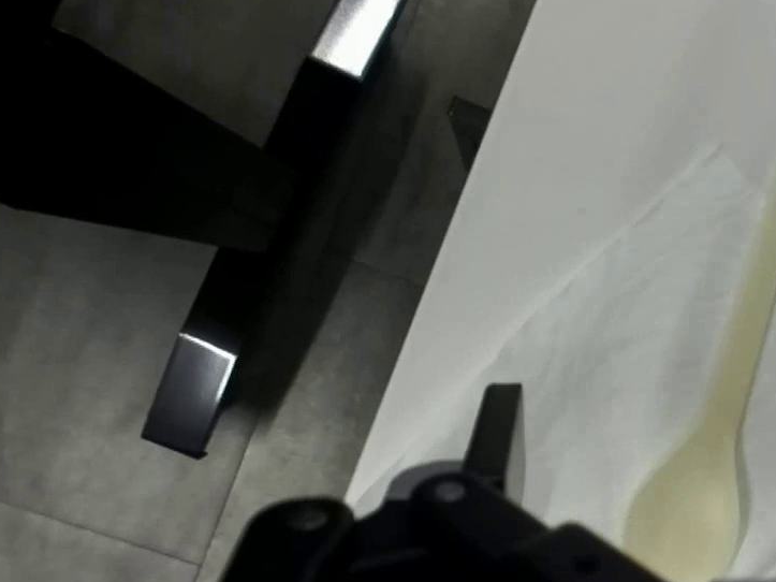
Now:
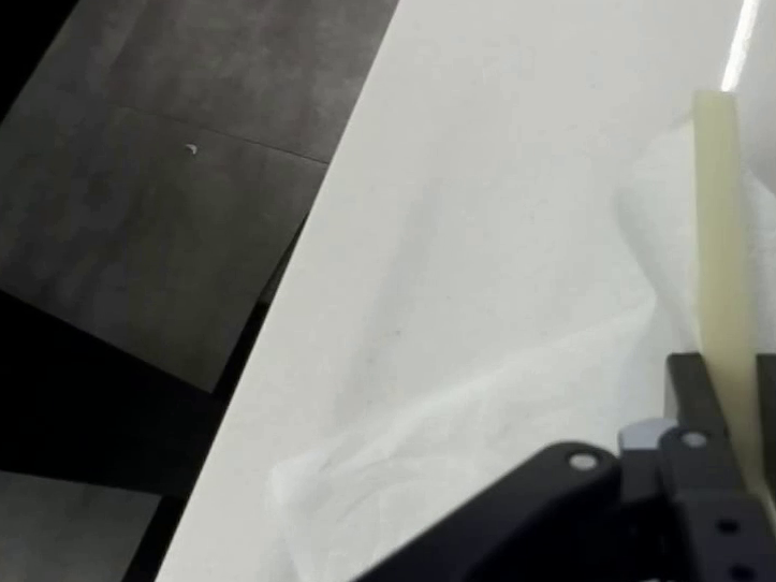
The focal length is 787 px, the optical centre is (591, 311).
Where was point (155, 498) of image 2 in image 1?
[210, 248]
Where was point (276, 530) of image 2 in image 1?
[482, 371]
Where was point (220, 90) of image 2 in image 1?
out of view
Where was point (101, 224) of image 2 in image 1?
out of view
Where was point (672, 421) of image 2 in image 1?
on the gripper
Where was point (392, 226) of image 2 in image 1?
[580, 109]
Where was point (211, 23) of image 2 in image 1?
out of view
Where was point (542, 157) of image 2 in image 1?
[720, 52]
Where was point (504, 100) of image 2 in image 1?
out of view
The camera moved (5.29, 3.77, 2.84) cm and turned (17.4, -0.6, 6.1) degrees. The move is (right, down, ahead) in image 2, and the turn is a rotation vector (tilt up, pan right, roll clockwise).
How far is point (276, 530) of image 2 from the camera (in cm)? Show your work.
In image 1: (482, 371)
Lens distortion: small
Without the rotation = (482, 371) rotated by (-17.4, 0.6, -6.1) degrees = (503, 637)
Disparity in x = 503 - 276 = 227 px
Pixels from centre = 503 - 591 = -88 px
Depth = (focal length · move right - pixels from centre · move ahead) / disparity = (787 · 5.29 - (-88) · 2.84) / 227 = (4163.23 - (-249.92)) / 227 = 4413.15 / 227 = 19.4 cm
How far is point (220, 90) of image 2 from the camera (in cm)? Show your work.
In image 1: out of view, so can't triangulate
Estimated depth ≈ 106.5 cm
